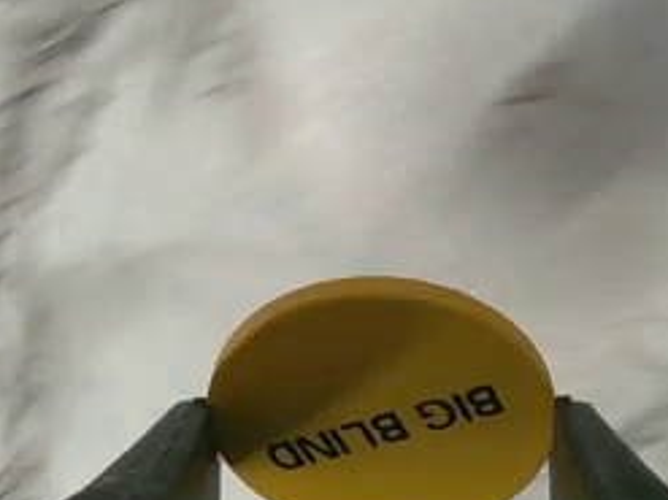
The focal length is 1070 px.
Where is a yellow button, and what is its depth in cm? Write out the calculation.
Position in the image: (382, 404)
Edge pixels: (209, 405), (553, 405)
Size in the image = 553 - 209 = 344 px
Actual size ~ 4.7 cm
Distance from the camera = focal length * actual size / size in the image = 1070 * 4.7 / 344 = 14.6 cm
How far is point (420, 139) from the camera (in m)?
0.187
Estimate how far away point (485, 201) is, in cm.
18.8
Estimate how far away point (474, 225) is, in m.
0.192
